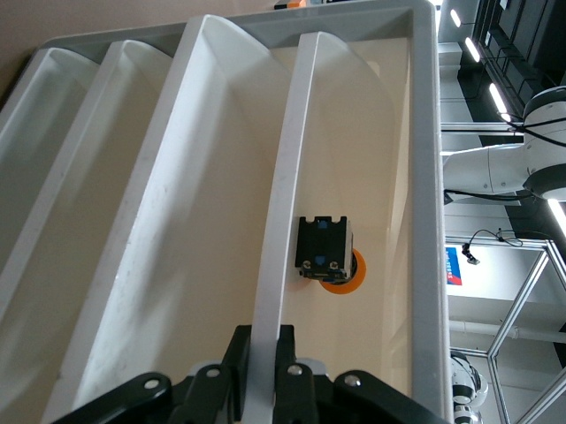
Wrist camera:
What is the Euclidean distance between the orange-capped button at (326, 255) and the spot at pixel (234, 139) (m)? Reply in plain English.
distance from the orange-capped button at (326, 255) to the spot at pixel (234, 139) is roughly 0.119 m
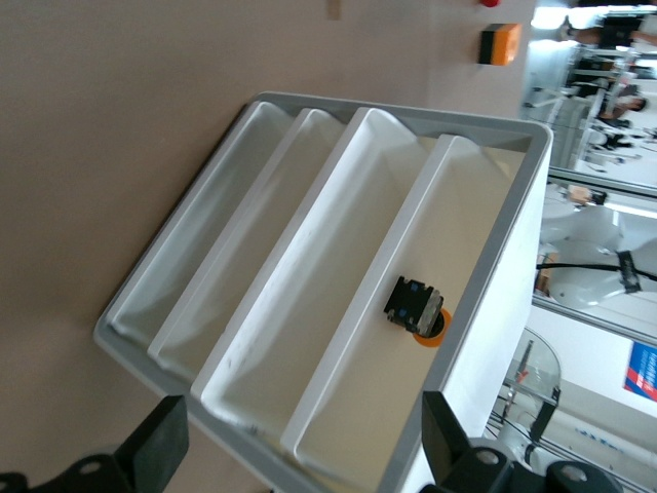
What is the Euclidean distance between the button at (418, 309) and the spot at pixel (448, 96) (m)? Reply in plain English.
distance from the button at (418, 309) to the spot at pixel (448, 96) is roughly 0.679 m
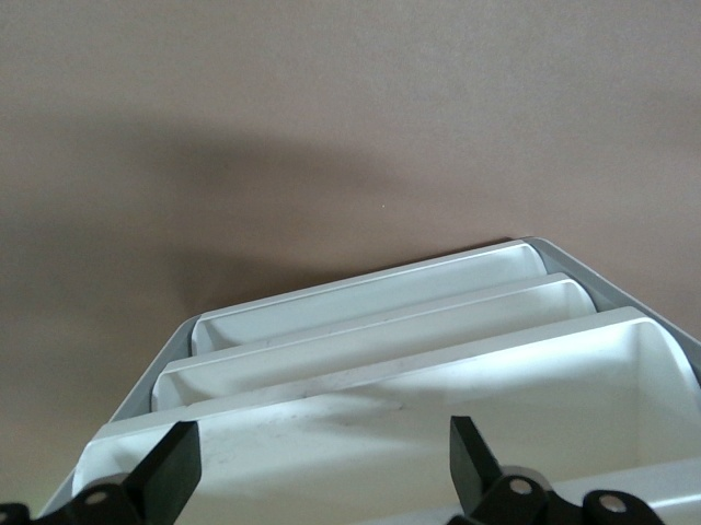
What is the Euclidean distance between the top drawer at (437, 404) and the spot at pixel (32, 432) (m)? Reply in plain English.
distance from the top drawer at (437, 404) to the spot at pixel (32, 432) is roughly 0.381 m
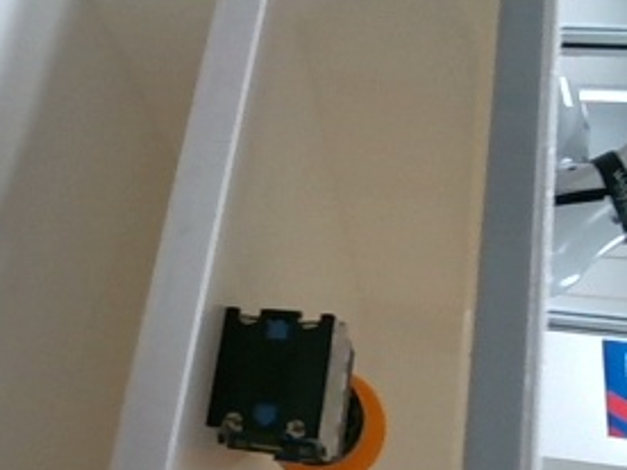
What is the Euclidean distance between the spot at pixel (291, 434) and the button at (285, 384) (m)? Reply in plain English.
distance from the spot at pixel (291, 434) to the button at (285, 384) is roughly 0.012 m
